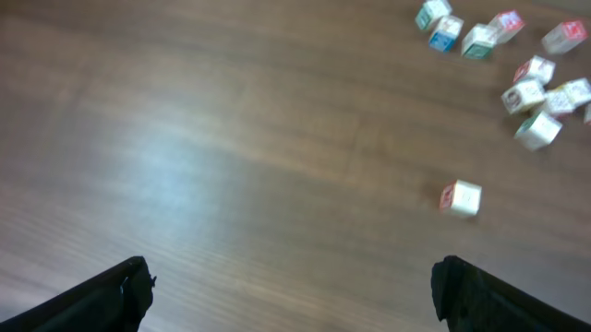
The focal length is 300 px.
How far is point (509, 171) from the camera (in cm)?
38.8
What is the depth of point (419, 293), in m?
0.34
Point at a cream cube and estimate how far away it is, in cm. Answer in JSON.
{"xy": [538, 130], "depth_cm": 37.5}
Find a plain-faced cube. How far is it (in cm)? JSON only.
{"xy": [524, 96], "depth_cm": 39.1}
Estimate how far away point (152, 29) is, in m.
0.43
